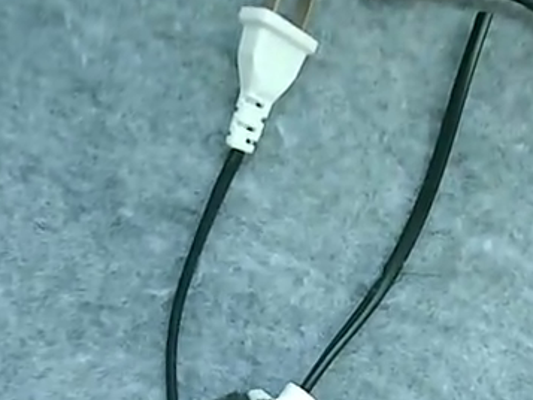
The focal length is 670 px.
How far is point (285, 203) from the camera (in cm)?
21.8
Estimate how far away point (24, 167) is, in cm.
21.7
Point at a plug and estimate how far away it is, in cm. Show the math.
Location: (276, 45)
Edge pixels: (238, 55), (303, 62)
Apparent size = sqrt((303 - 238)^2 + (62 - 55)^2) = 65 px
Physical size: about 2.0 cm
Distance from the camera = focal length * physical size / apparent size = 670 * 2.0 / 65 = 20.6 cm
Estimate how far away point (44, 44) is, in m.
0.217
